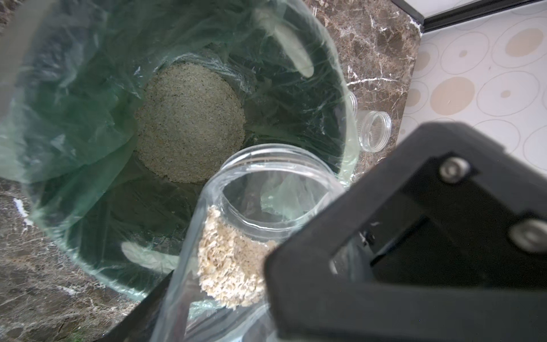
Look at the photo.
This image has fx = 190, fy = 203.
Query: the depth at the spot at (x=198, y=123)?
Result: About 0.296 meters.
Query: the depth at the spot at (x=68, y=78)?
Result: About 0.082 meters.
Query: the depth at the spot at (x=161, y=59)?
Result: About 0.196 meters.
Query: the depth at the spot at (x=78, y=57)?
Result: About 0.080 meters.
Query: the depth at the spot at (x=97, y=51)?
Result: About 0.087 meters.
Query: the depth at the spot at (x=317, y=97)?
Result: About 0.172 meters.
